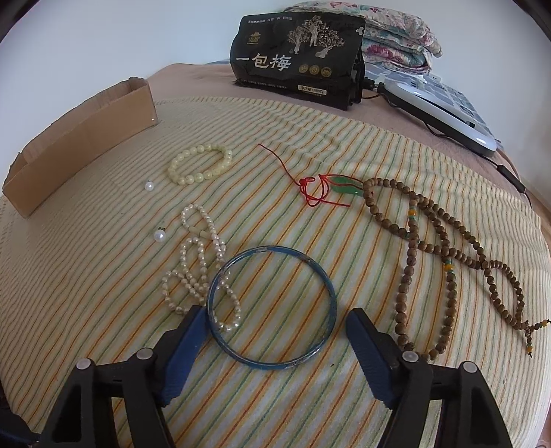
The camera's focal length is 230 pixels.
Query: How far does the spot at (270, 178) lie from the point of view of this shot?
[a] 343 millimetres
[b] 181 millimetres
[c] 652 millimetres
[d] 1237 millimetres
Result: [b]
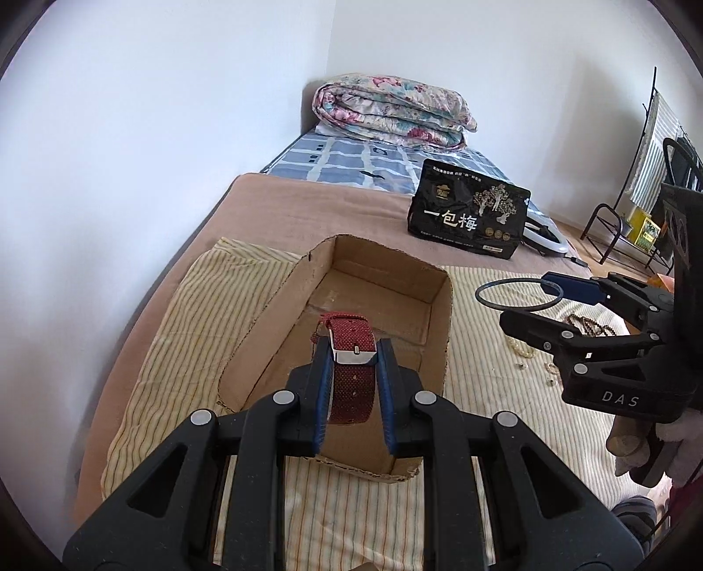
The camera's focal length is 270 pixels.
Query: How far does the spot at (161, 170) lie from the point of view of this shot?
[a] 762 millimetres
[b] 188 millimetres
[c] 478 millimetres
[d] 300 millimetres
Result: [d]
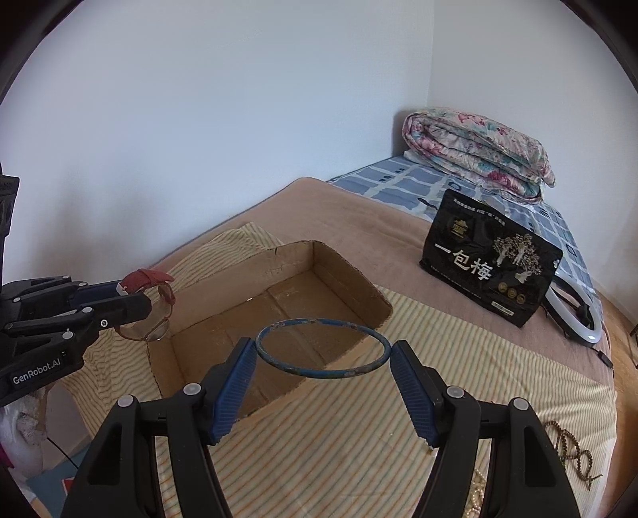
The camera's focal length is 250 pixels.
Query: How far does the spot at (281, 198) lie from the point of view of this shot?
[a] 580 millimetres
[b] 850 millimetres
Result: [a]
